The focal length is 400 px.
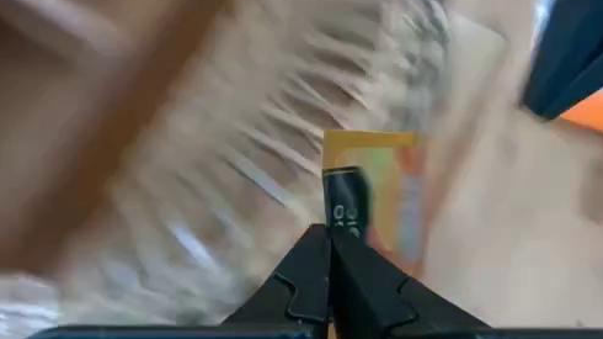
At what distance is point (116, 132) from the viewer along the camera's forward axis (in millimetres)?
169

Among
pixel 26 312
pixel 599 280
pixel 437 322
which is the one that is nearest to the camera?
pixel 437 322

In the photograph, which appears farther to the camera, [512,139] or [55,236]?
[512,139]

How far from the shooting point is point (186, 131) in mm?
173

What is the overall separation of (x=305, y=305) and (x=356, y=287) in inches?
0.56

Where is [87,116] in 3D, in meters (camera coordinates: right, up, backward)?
(-0.092, 0.023, -0.170)

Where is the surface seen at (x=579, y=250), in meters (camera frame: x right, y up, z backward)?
(0.125, -0.037, -0.178)

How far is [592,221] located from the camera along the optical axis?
18.3cm

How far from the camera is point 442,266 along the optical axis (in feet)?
0.556

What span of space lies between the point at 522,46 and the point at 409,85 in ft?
0.235

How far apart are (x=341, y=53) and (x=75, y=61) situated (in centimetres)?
12.2

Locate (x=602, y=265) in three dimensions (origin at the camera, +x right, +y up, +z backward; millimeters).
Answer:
(135, -43, -177)

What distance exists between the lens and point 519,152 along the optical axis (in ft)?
0.626

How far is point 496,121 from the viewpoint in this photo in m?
0.195

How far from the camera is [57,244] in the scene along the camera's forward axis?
153 mm

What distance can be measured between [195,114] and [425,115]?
0.107 meters

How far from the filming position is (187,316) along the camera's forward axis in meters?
0.149

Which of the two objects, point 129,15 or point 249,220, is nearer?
point 249,220

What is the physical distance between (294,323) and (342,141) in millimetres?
68

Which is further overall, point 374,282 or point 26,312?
point 26,312

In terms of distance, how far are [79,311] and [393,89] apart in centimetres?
16.2

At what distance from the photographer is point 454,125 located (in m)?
0.192

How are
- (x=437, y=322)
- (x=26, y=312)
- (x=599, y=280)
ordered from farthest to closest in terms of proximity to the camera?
(x=599, y=280) > (x=26, y=312) > (x=437, y=322)
